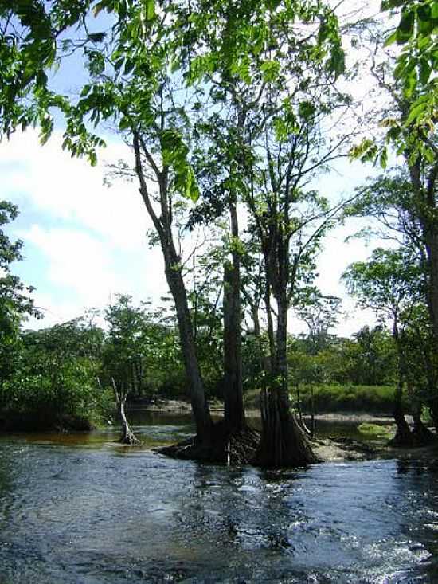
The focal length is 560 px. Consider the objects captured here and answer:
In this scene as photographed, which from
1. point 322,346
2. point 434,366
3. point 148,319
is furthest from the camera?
point 322,346

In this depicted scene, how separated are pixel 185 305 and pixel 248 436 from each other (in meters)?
4.98

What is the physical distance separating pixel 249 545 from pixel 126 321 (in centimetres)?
6095

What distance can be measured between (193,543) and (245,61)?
575cm

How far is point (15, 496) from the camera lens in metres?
10.1

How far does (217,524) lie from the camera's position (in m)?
8.20

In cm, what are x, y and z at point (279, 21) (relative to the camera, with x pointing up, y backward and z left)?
(229, -473, -51)

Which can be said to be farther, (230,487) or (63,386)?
(63,386)

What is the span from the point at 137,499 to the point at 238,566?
4578mm

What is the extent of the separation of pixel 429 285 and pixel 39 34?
18.9m

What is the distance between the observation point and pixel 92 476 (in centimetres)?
1317

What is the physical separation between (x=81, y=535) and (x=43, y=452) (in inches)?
436

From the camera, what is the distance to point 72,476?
512 inches

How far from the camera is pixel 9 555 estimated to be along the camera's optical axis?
6.38 meters

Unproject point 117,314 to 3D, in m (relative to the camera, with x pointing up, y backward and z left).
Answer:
(-2.74, -68.44, 12.48)

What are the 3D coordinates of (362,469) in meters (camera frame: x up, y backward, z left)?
(-4.74, -14.85, -3.84)

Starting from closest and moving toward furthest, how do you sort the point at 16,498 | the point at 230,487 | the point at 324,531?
the point at 324,531 < the point at 16,498 < the point at 230,487

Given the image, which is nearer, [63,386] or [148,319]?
[63,386]

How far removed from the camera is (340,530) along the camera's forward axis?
7.86m

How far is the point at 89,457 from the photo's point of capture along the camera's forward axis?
55.3 feet

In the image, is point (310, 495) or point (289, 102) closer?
point (289, 102)

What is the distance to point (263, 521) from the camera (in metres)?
8.43

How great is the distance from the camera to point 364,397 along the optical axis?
47625mm
